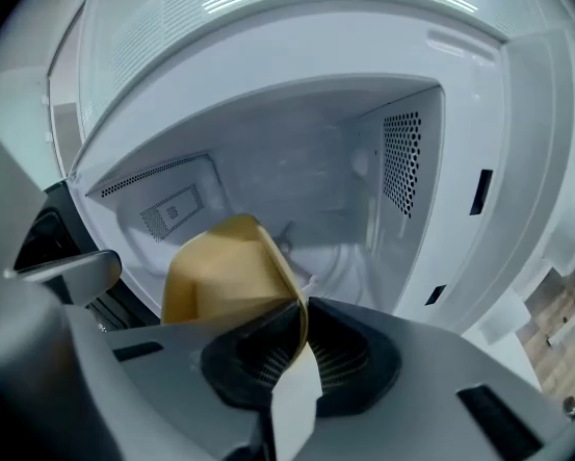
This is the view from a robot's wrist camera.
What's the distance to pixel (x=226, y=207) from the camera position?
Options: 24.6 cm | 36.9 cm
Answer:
36.9 cm
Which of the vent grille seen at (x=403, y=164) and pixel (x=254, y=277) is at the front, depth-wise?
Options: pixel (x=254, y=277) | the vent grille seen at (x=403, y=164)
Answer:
the vent grille seen at (x=403, y=164)
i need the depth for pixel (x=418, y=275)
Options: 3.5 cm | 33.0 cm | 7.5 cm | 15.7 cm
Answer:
7.5 cm
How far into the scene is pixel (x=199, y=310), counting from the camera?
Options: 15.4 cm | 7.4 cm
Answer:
15.4 cm
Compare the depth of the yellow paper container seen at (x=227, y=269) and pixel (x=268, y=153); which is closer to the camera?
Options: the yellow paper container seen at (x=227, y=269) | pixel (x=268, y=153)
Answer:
the yellow paper container seen at (x=227, y=269)
